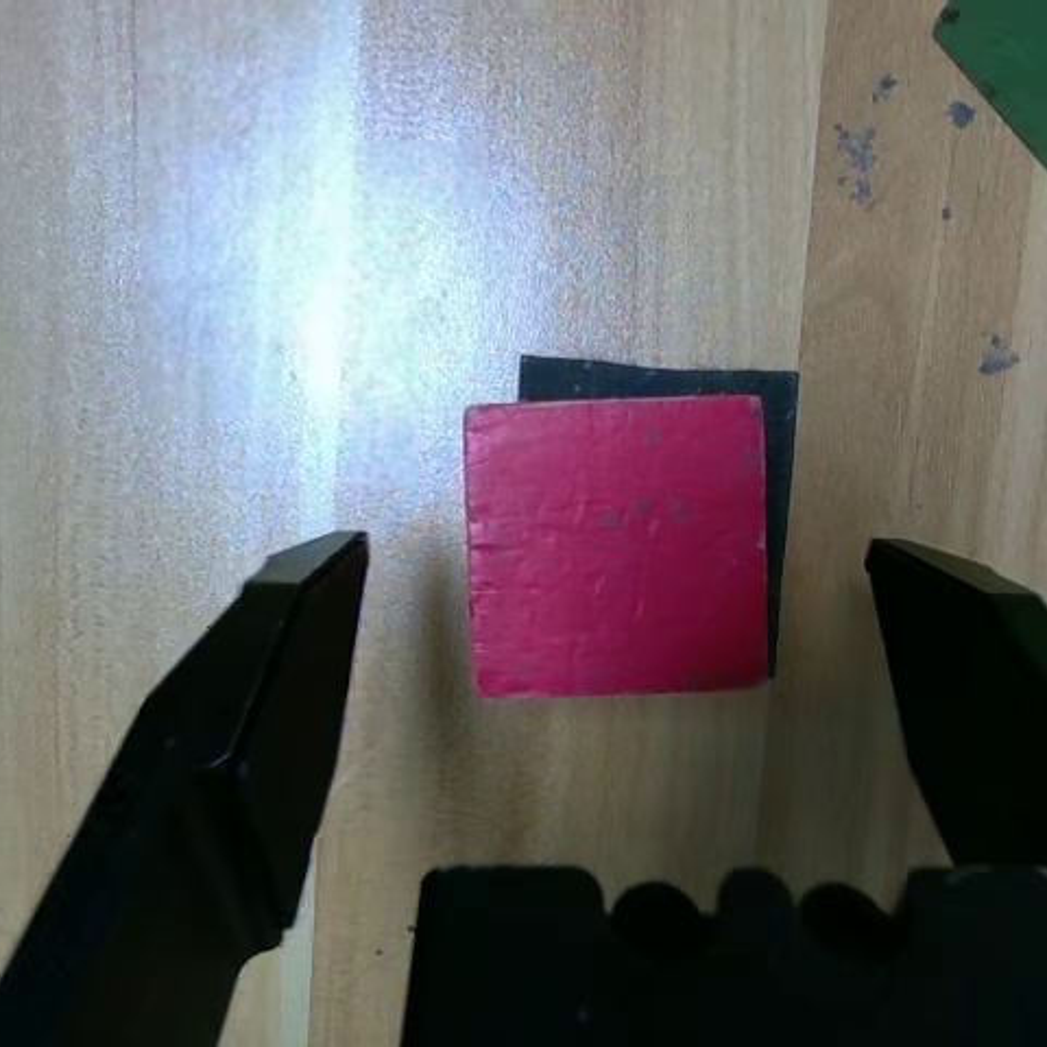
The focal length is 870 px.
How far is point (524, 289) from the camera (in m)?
0.15
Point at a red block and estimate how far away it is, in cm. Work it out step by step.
Location: (618, 550)
Edges: (470, 552), (765, 542)
Size in pixels = √((765 − 470)² + (552 − 542)²) = 295 px
Real size ≈ 4.0 cm
Distance from the camera = focal length × real size / size in pixels = 870 × 4.0 / 295 = 11.8 cm
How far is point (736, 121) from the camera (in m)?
0.15
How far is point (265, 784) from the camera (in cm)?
8.5
